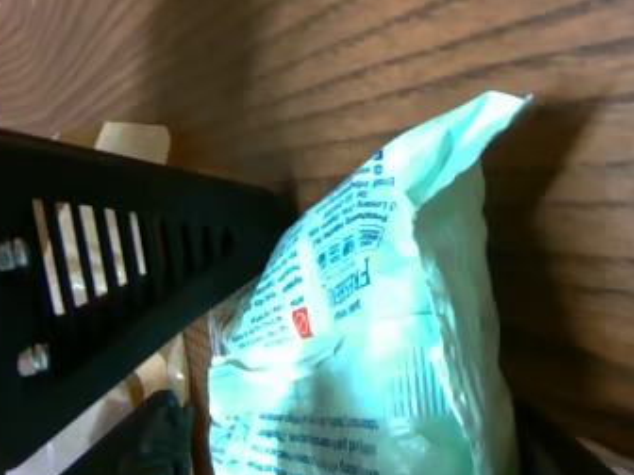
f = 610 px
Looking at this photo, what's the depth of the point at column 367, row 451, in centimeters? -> The estimated depth of the point at column 367, row 451 from the camera is 8.6 cm.
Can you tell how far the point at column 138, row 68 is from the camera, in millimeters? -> The distance between the lens and the point at column 138, row 68 is 222 mm.
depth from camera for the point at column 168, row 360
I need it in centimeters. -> In this image, the depth of the point at column 168, row 360 is roughly 23.3 cm.
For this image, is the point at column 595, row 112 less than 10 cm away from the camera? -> Yes
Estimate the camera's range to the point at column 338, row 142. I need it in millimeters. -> The distance from the camera to the point at column 338, row 142 is 136 mm.
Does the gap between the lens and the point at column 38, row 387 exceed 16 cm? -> No
